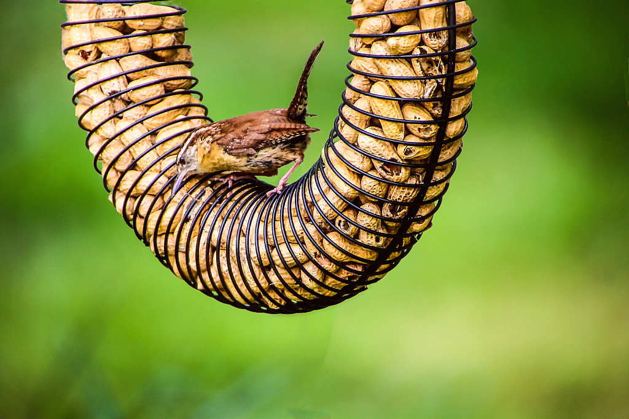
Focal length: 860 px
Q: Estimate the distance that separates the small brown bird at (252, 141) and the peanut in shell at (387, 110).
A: Around 12.7 centimeters.
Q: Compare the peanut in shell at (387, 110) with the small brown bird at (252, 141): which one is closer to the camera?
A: The peanut in shell.
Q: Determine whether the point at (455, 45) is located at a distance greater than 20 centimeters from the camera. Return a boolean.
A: True
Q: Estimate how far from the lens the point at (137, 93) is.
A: Around 54.3 centimeters.
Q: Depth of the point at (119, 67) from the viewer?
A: Around 53.9 centimeters.
